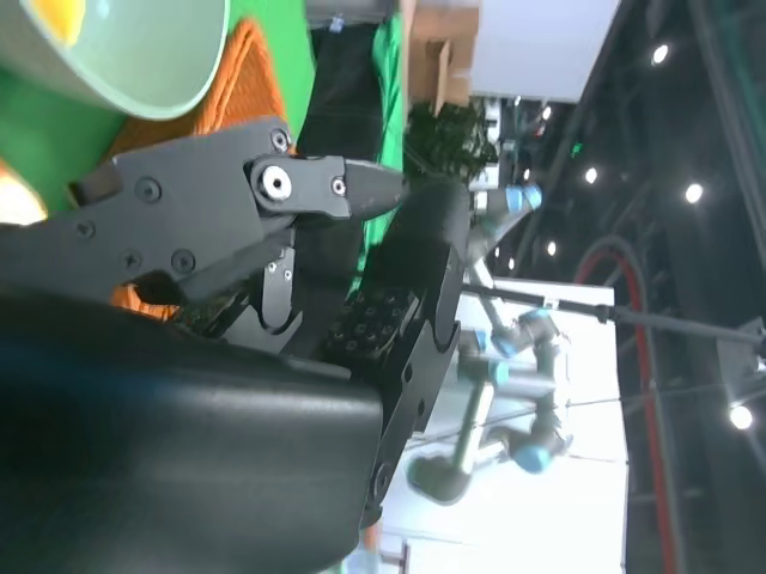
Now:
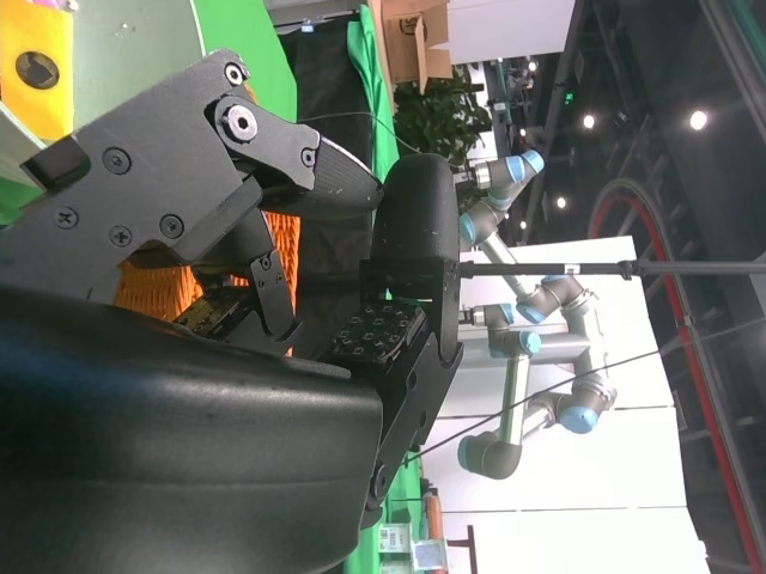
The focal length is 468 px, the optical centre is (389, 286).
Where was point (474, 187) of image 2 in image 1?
[471, 212]
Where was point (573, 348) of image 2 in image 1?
[539, 388]
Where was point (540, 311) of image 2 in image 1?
[513, 346]
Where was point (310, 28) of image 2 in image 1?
[339, 27]
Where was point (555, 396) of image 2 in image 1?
[513, 433]
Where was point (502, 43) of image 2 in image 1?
[521, 83]
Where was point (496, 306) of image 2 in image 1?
[470, 332]
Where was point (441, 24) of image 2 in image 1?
[466, 52]
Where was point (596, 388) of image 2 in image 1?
[555, 429]
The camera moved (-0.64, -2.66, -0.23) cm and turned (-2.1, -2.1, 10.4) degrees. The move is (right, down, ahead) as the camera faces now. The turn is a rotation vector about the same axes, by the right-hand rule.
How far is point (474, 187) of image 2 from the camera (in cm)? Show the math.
Match in image 1: (471, 212)
Lens distortion: small
Without the rotation = (471, 212) rotated by (2.1, 2.1, -10.4) degrees = (473, 178)
Disparity in y = 178 - 187 = -9 px, too small to triangulate
Depth ~ 133.7 cm
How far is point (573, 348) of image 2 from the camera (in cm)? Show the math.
Match in image 1: (539, 388)
Lens distortion: small
Without the rotation = (539, 388) rotated by (2.1, 2.1, -10.4) degrees = (572, 341)
Disparity in y = 341 - 348 = -7 px, too small to triangulate
Depth ~ 166.4 cm
